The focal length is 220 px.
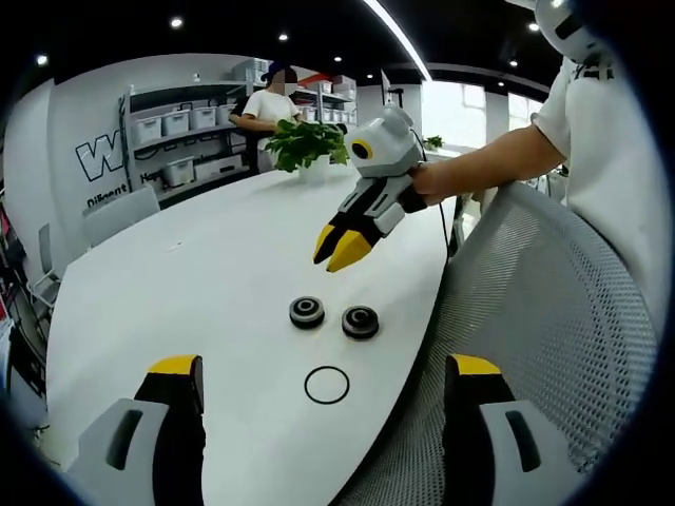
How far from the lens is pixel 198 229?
582mm

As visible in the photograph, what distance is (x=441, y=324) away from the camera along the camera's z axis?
0.839ft

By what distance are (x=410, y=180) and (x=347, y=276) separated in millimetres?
181

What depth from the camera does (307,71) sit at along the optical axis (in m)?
3.094

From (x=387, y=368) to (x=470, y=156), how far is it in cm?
29.9

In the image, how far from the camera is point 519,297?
15.4 cm

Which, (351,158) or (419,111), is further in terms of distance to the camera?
(419,111)

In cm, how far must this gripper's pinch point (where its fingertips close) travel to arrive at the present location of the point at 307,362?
11.9

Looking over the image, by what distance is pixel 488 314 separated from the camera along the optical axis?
0.183 meters

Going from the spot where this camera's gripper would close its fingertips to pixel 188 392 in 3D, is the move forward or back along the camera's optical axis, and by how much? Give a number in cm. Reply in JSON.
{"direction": "back", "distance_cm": 5.4}

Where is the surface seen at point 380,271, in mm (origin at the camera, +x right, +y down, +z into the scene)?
(76, 22, 355)

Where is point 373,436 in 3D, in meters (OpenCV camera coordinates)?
(0.035, 0.153, 0.143)

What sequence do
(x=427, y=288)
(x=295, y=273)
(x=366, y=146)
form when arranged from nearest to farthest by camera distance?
(x=366, y=146) < (x=427, y=288) < (x=295, y=273)

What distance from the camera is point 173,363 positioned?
0.256 feet

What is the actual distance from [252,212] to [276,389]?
0.578 m

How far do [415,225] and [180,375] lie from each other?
20.76 inches

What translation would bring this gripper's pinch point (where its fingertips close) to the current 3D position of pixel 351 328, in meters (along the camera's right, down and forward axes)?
(0.017, 0.021, 0.127)

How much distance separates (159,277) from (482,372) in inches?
20.70

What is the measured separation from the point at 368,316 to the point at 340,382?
0.273 feet

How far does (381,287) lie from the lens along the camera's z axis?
12.65 inches

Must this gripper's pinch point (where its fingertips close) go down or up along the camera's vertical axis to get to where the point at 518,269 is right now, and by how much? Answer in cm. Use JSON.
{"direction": "up", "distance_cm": 4.6}

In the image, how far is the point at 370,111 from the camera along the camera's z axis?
4.501 metres

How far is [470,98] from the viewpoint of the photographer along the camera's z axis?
335.5 centimetres

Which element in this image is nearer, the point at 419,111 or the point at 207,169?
the point at 207,169

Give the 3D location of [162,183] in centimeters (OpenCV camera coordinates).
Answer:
(-194.1, -84.2, 190.1)

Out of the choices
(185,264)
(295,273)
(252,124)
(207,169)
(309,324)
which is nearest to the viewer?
(309,324)

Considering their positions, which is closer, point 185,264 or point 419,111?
point 185,264
